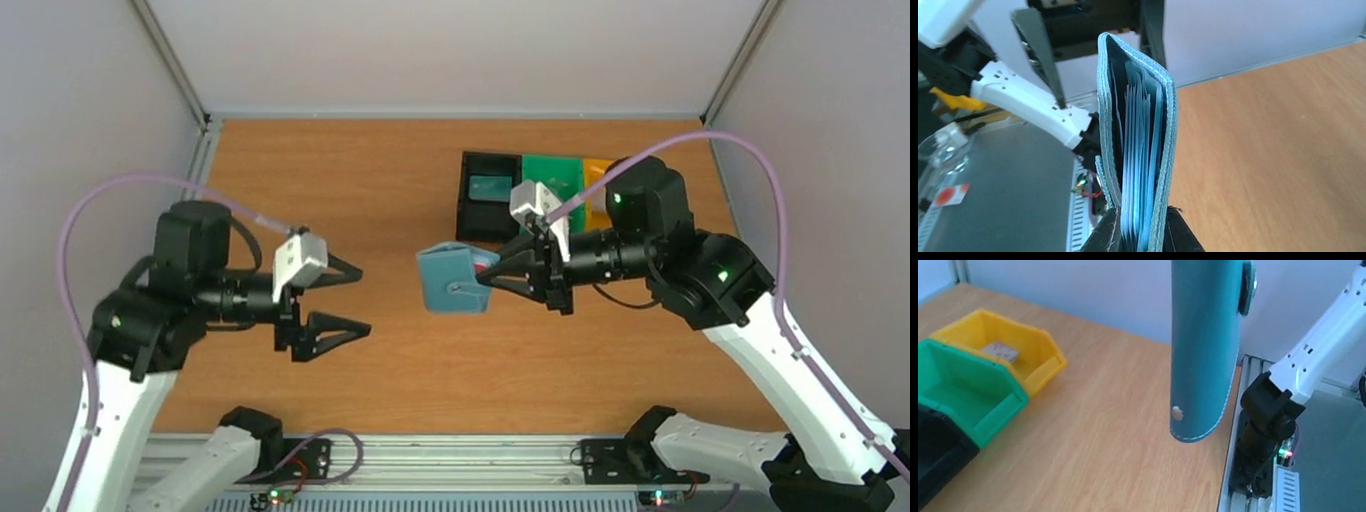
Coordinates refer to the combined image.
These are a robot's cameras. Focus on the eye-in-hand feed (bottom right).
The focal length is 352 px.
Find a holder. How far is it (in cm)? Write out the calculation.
Location: (1205, 328)
Endpoints: (1172, 331), (1240, 332)
Apparent size = √((1240 - 1172)² + (332 - 331)²) = 68 px
Real size ≈ 2.7 cm
Depth = focal length · real size / apparent size = 352 · 2.7 / 68 = 14.0 cm
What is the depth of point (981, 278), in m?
0.850
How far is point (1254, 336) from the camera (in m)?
0.816
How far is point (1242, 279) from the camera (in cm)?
12.6
